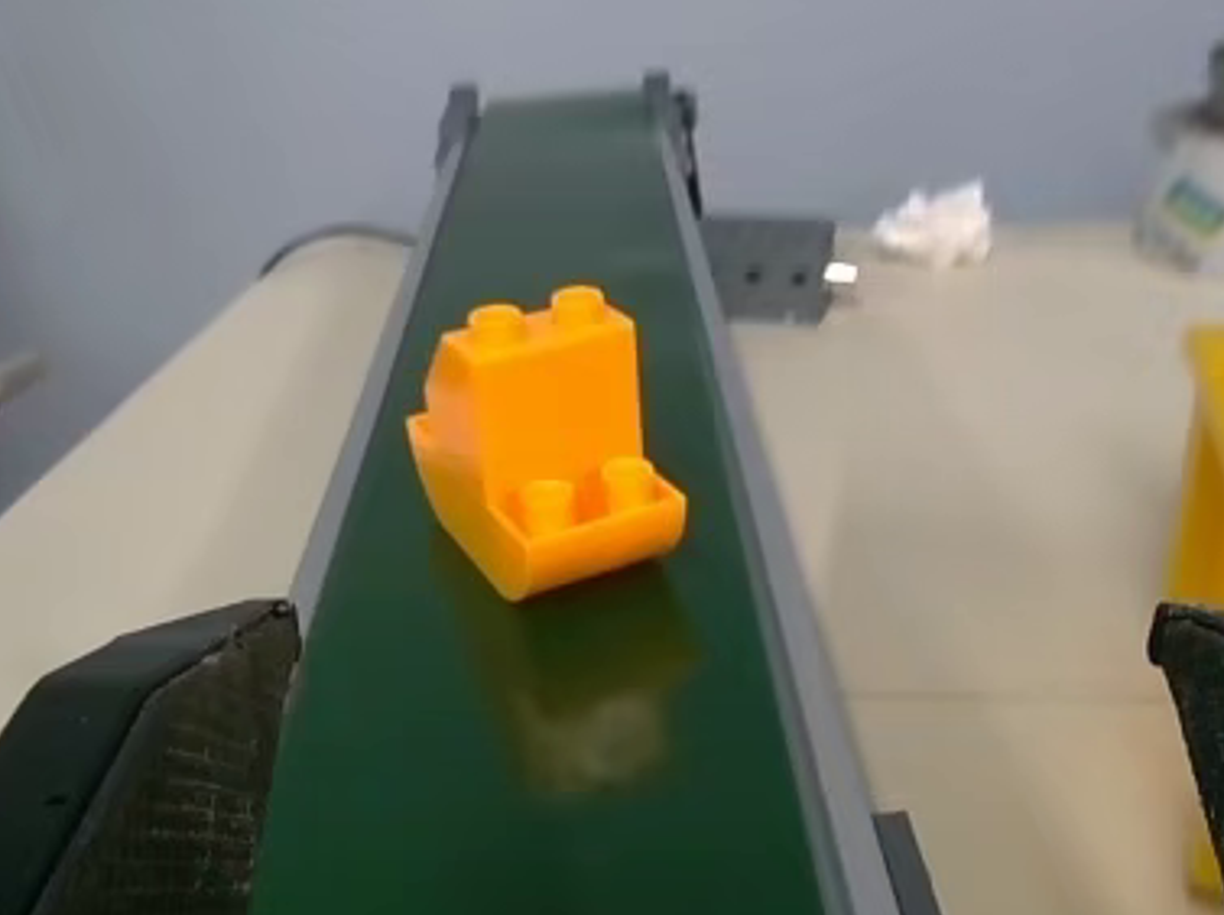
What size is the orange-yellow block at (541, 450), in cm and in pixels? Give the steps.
Real size ≈ 5.0 cm
Edge pixels: (499, 305), (579, 579)
Size in pixels = sqrt((579 - 499)^2 + (579 - 305)^2) = 285 px
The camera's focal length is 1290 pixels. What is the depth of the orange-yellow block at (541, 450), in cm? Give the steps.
Distance from the camera = focal length * real size / size in pixels = 1290 * 5.0 / 285 = 22.6 cm
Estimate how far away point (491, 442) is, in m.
0.222
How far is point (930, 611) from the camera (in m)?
0.339
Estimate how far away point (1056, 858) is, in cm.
25.6
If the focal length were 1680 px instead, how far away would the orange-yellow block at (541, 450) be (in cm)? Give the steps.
Distance from the camera = focal length * real size / size in pixels = 1680 * 5.0 / 285 = 29.5 cm
